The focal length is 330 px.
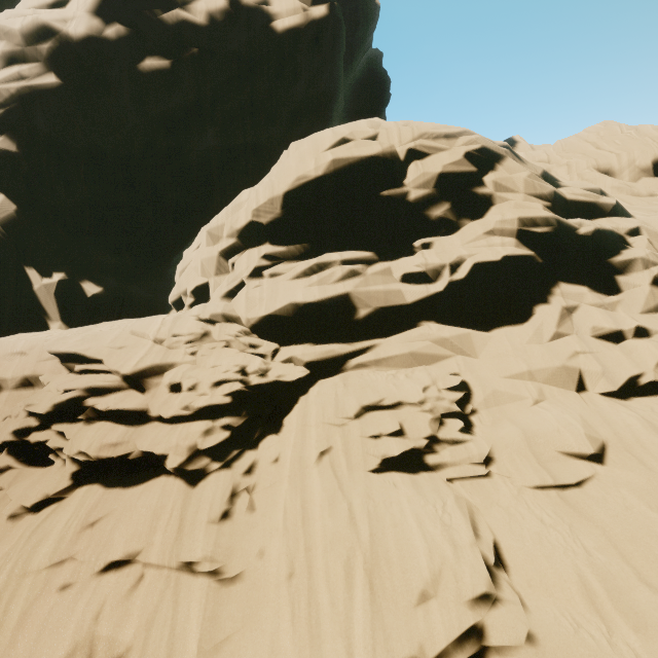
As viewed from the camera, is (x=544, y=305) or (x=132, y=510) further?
(x=544, y=305)

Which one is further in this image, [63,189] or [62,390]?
[63,189]

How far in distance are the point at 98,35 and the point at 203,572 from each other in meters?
32.0

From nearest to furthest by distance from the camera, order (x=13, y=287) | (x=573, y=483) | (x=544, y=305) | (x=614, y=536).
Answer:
(x=614, y=536)
(x=573, y=483)
(x=544, y=305)
(x=13, y=287)

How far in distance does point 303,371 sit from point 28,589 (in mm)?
8563

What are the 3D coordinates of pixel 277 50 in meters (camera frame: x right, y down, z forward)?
(-4.07, -21.78, 25.77)

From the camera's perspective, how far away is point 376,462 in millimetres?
9344

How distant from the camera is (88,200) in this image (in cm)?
2386

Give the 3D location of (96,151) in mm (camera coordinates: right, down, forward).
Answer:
(-16888, -12862, 23859)

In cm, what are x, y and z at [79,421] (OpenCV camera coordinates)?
(-726, 268, 958)

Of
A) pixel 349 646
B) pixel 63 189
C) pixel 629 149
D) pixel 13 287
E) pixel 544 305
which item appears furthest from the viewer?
pixel 629 149

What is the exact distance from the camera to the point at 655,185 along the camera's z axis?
2331 cm

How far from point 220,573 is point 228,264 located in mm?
12264

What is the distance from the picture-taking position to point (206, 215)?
89.8ft

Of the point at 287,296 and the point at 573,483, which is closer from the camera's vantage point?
the point at 573,483

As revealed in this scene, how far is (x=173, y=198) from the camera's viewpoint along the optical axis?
26312 millimetres

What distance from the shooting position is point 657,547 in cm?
727

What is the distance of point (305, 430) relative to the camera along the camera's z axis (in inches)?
420

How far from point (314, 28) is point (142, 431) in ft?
105

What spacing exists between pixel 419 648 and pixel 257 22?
36.5m

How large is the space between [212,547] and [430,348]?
9515mm

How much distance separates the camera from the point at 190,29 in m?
23.8

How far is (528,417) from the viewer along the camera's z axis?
1060cm
